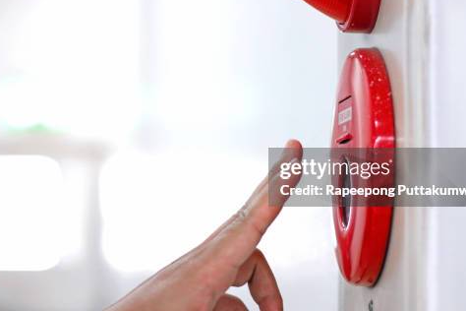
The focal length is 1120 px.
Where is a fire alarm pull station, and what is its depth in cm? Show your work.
Position in the image: (371, 149)
Edge pixels: (361, 284), (367, 48)
Size in the image = √((367 - 361)² + (284 - 48)²) = 236 px
Actual size ≈ 14.3 cm
Distance from the camera = focal length · actual size / size in the image = 1120 · 14.3 / 236 = 67.9 cm
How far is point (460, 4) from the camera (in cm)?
60.2
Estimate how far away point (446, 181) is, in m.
0.604
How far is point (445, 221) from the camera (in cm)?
60.1
